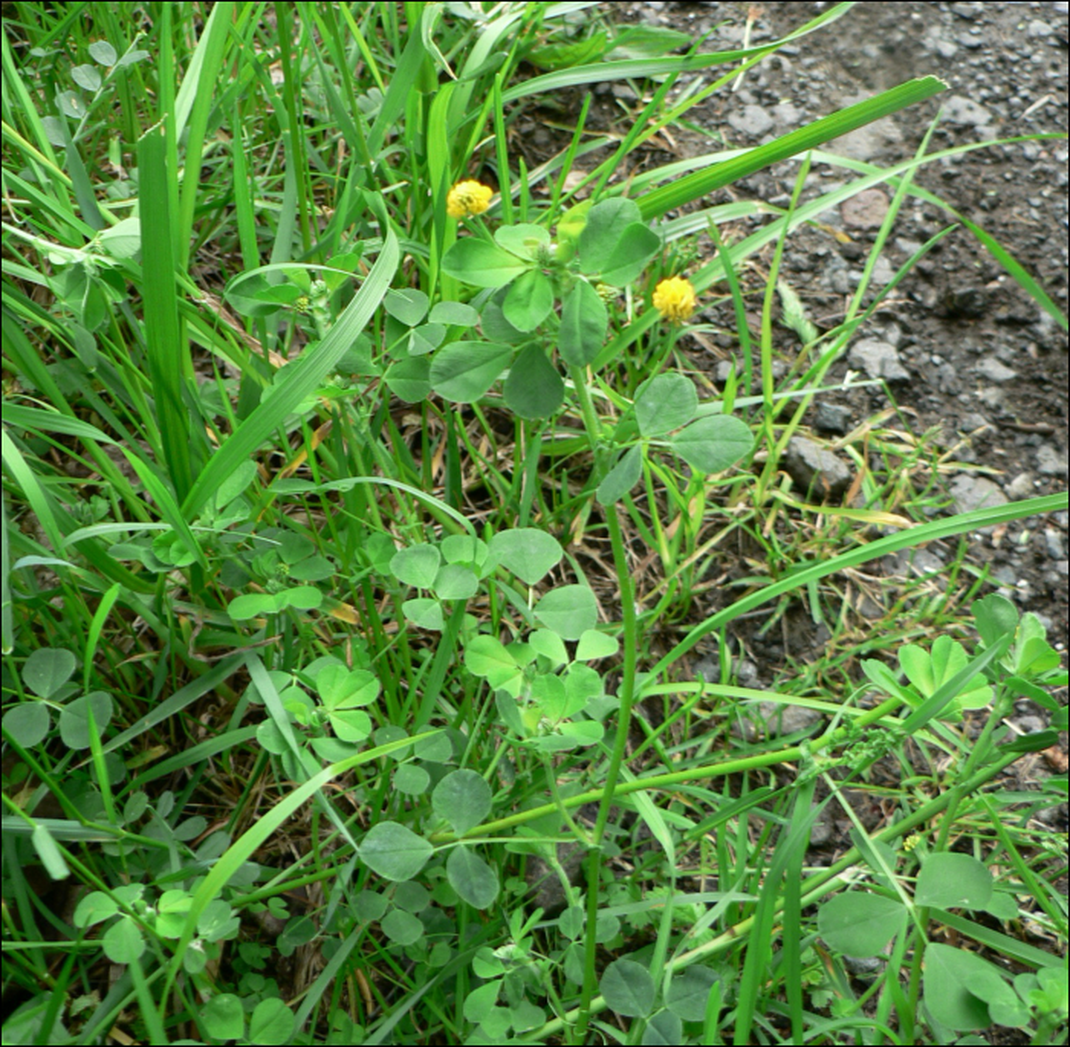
- Planning a pinch grasp on the small round leaf at pixel column 395, row 852: how wide is it? Reply in plain English.
- The real-world width of the small round leaf at pixel column 395, row 852 is close to 11 mm.
- To grasp the grass blade at pixel column 298, row 381, what opening width is needed? Reply in plain English.
- The real width of the grass blade at pixel column 298, row 381 is roughly 6 mm.
- In three-dimensional space, how far apart are the long grass leaf at pixel column 864, row 557 and the grass blade at pixel column 298, row 381? Reply in plain English.
- The straight-line distance between the long grass leaf at pixel column 864, row 557 and the grass blade at pixel column 298, row 381 is 127 mm.
